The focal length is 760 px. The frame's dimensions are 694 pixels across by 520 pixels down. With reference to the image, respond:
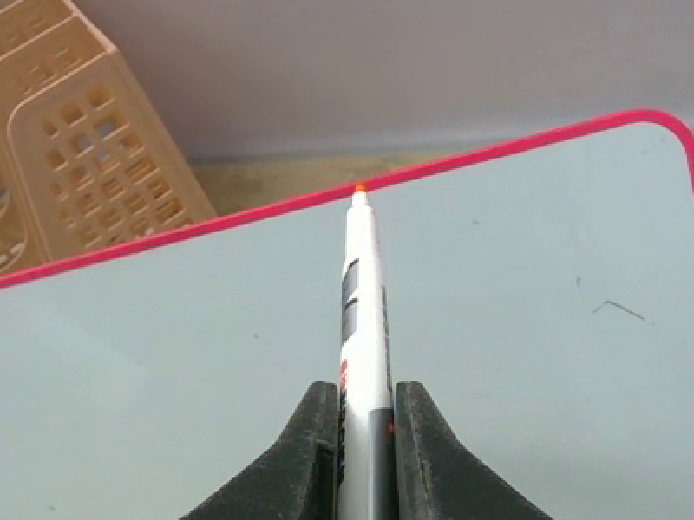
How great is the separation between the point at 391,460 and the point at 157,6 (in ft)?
2.35

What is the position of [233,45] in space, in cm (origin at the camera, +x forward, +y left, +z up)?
(76.7, 11.1, 21.0)

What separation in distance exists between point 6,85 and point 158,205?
13.0cm

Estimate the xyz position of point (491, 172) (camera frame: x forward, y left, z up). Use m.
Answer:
(0.331, -0.063, 0.038)

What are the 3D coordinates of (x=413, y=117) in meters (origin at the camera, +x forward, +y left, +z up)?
(0.773, -0.068, 0.143)

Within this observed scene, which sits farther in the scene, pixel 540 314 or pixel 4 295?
pixel 4 295

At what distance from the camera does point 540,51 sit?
2.222 feet

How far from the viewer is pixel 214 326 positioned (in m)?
0.36

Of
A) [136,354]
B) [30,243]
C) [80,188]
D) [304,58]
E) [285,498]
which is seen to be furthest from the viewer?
[304,58]

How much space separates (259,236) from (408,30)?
409mm

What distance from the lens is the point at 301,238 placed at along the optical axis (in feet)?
1.15

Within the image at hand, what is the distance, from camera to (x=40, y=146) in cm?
49.6

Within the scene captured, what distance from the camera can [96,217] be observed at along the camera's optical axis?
540mm

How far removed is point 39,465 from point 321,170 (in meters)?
0.48

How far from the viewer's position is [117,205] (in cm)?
54.4

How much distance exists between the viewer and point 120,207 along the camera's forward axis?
1.795 ft

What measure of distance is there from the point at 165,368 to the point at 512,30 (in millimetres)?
456

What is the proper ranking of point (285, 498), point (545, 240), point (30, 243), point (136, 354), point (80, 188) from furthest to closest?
point (30, 243) > point (80, 188) > point (136, 354) > point (545, 240) > point (285, 498)

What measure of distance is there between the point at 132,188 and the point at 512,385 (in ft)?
1.05

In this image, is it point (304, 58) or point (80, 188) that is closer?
point (80, 188)

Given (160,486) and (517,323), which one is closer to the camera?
(517,323)

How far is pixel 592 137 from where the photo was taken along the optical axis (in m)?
0.32

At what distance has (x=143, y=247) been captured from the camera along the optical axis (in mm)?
362
